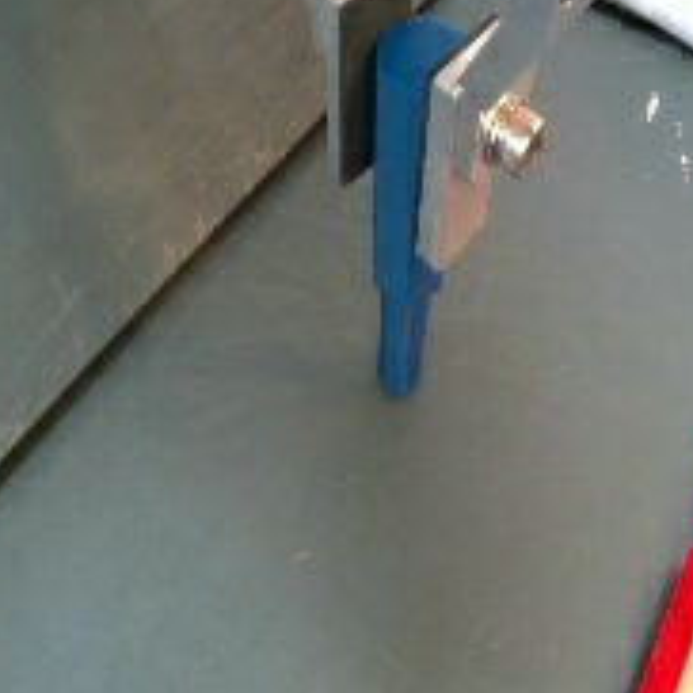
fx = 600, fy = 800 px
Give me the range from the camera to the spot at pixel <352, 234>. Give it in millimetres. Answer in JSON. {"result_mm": 241}
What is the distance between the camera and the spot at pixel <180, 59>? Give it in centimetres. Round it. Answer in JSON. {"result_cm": 23}
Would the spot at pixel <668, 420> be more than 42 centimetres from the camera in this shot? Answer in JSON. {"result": false}
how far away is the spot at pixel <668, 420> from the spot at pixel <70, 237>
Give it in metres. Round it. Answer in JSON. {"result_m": 0.21}
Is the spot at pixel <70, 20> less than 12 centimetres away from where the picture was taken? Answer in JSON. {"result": false}
